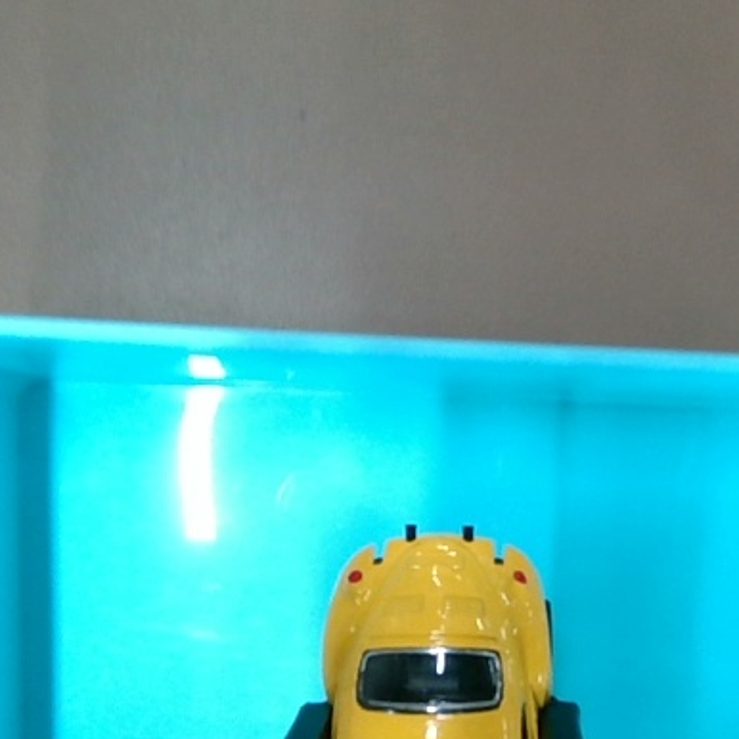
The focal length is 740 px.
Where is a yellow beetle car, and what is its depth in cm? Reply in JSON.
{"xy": [435, 640], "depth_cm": 13.0}
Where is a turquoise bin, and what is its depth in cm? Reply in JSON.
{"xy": [117, 515], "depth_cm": 25.9}
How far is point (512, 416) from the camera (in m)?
0.277
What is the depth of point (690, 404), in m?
0.280
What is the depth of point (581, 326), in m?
0.279
